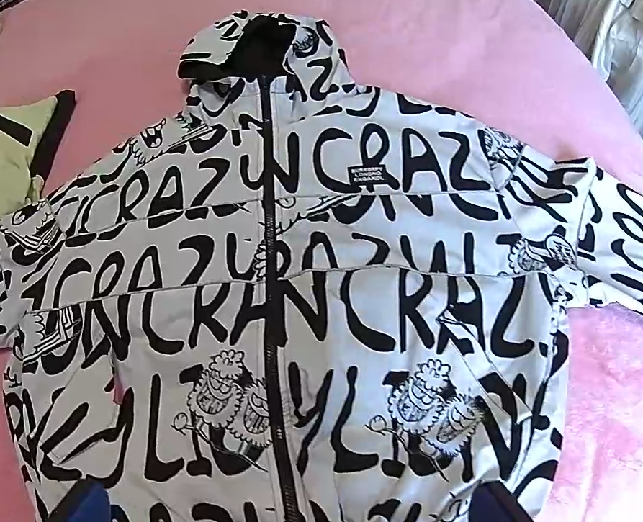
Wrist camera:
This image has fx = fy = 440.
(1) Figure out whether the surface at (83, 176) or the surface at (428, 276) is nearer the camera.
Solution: The surface at (428, 276) is nearer the lens.
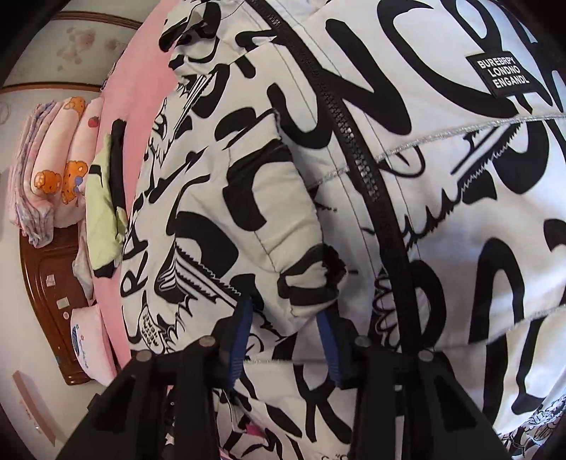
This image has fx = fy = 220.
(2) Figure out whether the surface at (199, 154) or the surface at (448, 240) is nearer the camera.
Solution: The surface at (448, 240) is nearer the lens.
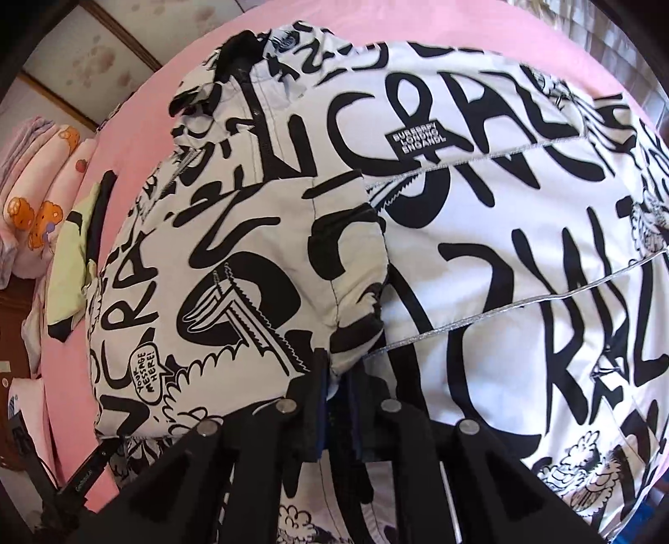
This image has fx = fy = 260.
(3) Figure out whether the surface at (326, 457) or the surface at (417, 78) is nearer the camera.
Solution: The surface at (326, 457) is nearer the lens.
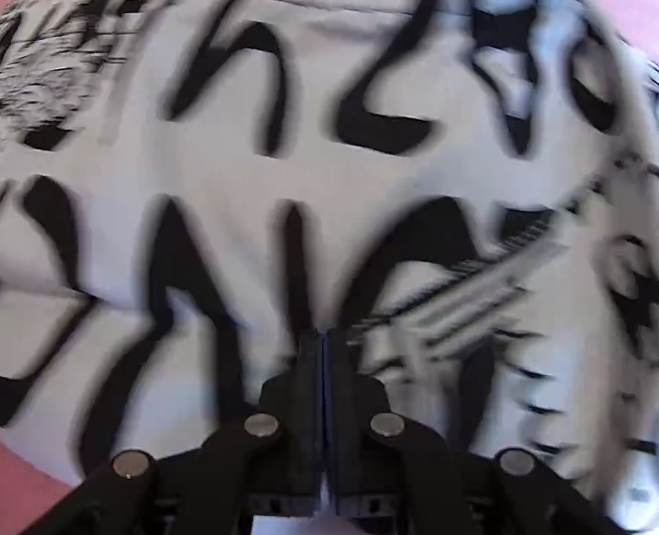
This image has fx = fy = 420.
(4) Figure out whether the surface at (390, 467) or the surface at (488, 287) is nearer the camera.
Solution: The surface at (390, 467) is nearer the lens.
